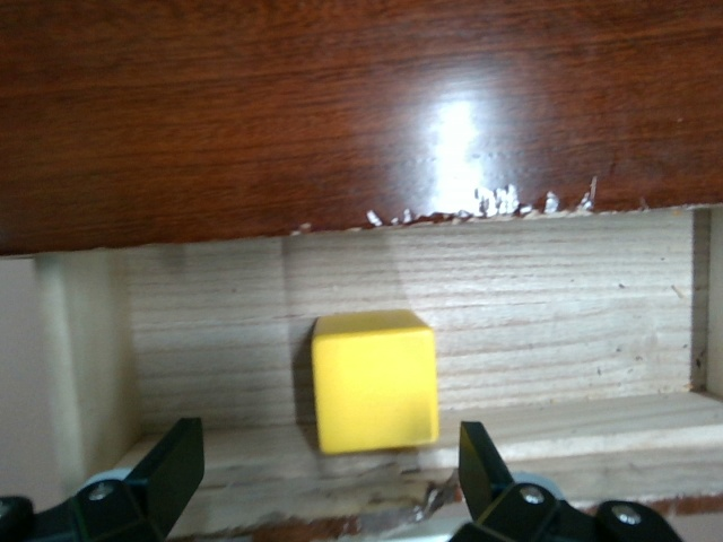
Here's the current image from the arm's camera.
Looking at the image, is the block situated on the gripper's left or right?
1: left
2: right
2
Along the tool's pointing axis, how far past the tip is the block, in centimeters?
2.0 centimeters
